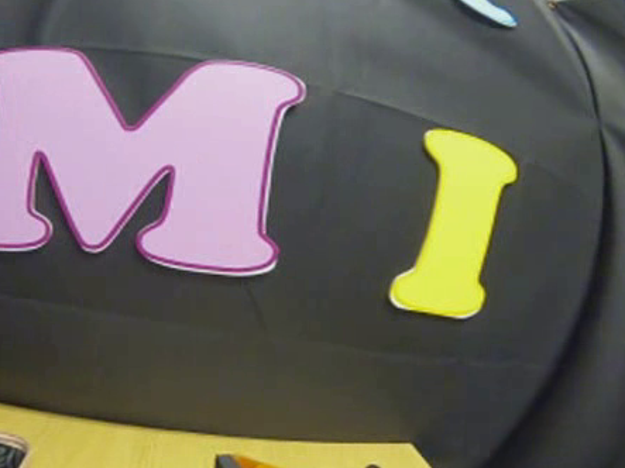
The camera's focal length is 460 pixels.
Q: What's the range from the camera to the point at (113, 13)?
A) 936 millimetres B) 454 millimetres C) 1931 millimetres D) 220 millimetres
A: B) 454 millimetres
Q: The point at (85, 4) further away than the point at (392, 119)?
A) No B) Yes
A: A) No
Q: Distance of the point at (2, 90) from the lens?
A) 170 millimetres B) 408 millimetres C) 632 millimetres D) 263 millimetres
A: B) 408 millimetres
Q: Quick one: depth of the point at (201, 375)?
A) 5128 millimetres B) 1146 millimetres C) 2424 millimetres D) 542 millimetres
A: D) 542 millimetres
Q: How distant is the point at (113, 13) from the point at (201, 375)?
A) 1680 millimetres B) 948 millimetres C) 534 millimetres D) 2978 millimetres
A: C) 534 millimetres
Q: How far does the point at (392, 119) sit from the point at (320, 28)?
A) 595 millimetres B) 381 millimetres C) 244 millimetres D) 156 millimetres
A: D) 156 millimetres
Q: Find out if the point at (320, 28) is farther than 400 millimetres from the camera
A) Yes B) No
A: A) Yes
